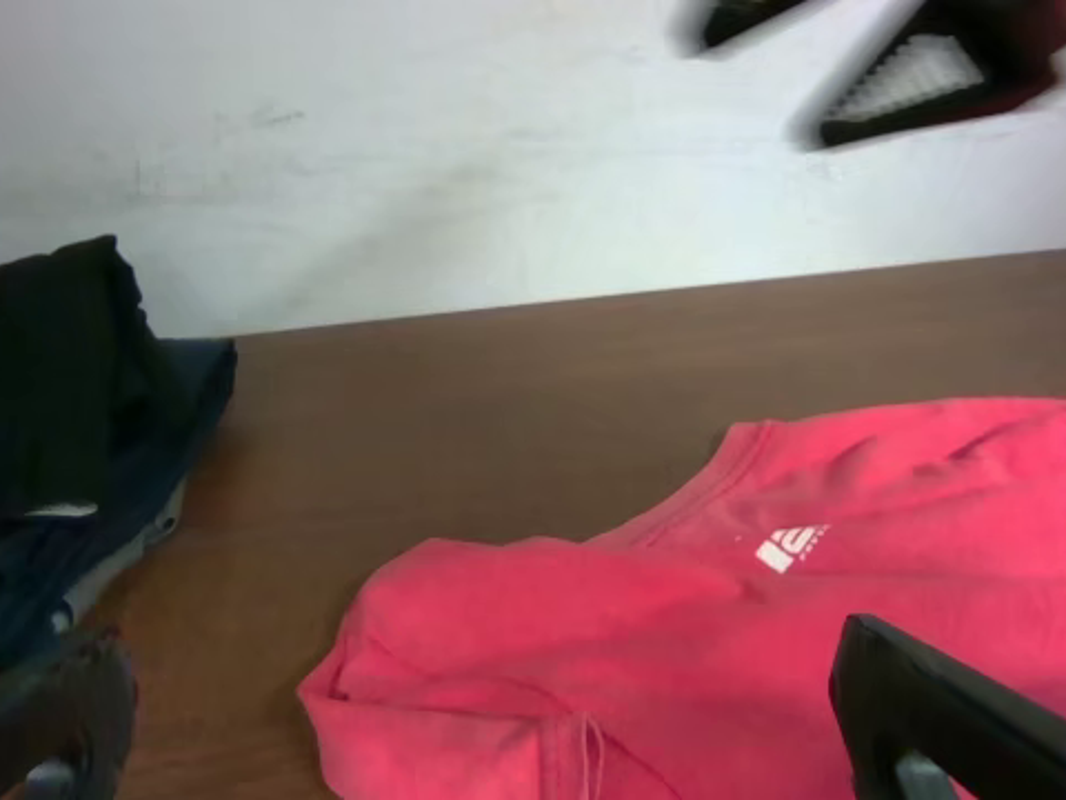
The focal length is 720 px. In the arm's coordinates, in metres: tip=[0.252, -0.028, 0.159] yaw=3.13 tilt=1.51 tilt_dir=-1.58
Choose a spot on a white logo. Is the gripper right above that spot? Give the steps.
White logo: at (789, 543)
Spot straight below the gripper: below the picture
Gap right in the picture ≈ 0.144 m
Gap up in the picture ≈ 0.211 m
Picture right, in the arm's axes = (cos(yaw), sin(yaw)) = (cos(3.13), sin(3.13)) = (-1.000, 0.012)
Picture up, in the arm's axes = (-sin(yaw), cos(yaw)) = (-0.012, -1.000)
Move = gap right × picture right + gap up × picture up = 0.144 × (-1.000, 0.012) + 0.211 × (-0.012, -1.000) = (-0.147, -0.209) m
Goal = tip + move = (0.252, -0.028) + (-0.147, -0.209) = (0.105, -0.237) m
Distance to move = √((-0.147)² + (-0.209)²) = 0.256 m
Lined up (within 0.02 m)? 0.256 ≥ 0.02, so no
